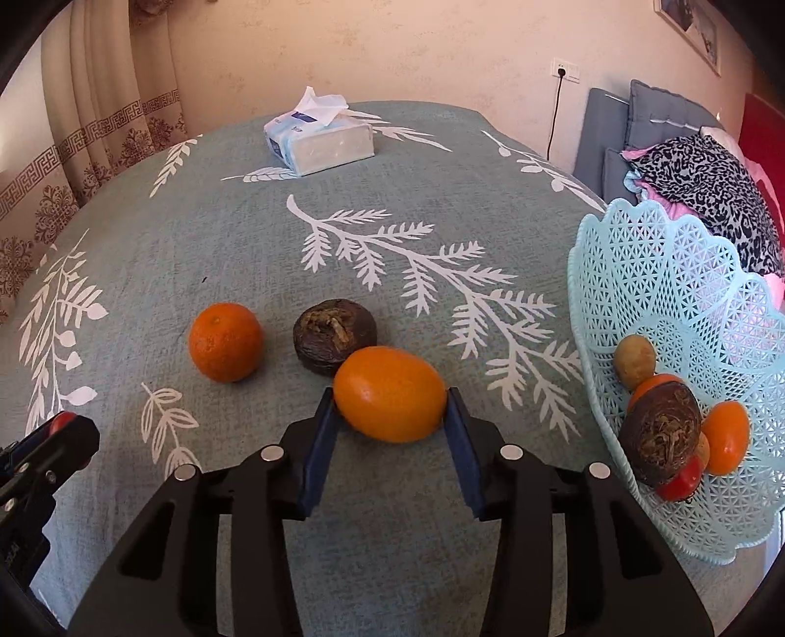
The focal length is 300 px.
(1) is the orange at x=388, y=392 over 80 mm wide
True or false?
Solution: false
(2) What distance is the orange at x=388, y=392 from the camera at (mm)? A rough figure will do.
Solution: 102
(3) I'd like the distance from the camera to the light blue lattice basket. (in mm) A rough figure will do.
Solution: 145
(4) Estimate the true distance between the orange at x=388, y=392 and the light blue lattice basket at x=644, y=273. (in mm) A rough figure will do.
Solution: 184
